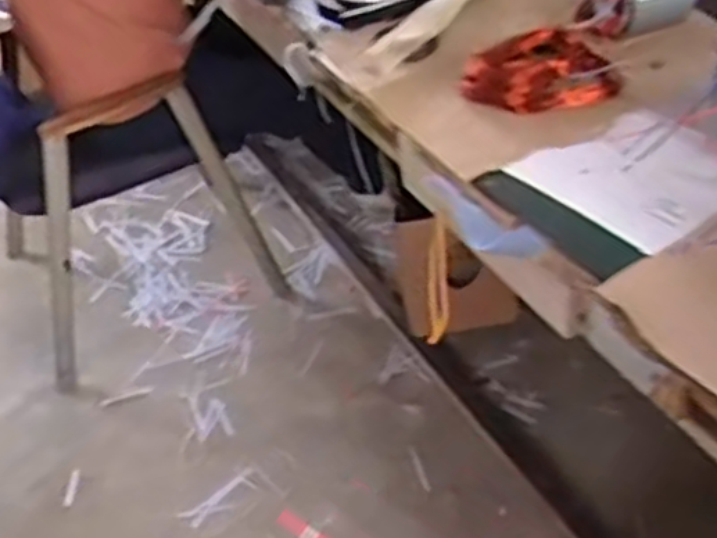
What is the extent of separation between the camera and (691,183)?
1.156 m

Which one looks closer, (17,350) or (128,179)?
(128,179)

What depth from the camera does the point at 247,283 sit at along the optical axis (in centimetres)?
242.6

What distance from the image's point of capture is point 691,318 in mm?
938

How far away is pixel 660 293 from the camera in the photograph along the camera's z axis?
0.957 meters

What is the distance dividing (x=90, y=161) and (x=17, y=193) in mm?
159

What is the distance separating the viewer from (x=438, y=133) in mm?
1289

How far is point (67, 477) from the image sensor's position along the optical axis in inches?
75.96

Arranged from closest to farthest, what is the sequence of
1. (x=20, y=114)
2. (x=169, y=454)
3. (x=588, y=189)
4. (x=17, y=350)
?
1. (x=588, y=189)
2. (x=20, y=114)
3. (x=169, y=454)
4. (x=17, y=350)

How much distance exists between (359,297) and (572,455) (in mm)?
663

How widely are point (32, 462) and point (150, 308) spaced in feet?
1.707

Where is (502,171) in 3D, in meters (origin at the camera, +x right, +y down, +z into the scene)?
(0.195, -0.131, 1.211)

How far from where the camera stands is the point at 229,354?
223.0 cm

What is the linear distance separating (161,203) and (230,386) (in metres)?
0.866

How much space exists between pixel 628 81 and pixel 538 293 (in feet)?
1.353

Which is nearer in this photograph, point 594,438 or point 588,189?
point 588,189

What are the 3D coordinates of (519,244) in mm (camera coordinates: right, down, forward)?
(211, -32, 1173)

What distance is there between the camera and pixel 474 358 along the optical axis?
2.088 metres

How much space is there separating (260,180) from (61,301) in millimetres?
765

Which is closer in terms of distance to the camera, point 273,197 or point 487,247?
point 487,247

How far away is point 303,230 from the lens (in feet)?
8.481

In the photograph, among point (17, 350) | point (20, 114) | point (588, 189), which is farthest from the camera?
point (17, 350)

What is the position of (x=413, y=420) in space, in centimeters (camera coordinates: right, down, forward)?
(12.0, 32.5, 193.0)
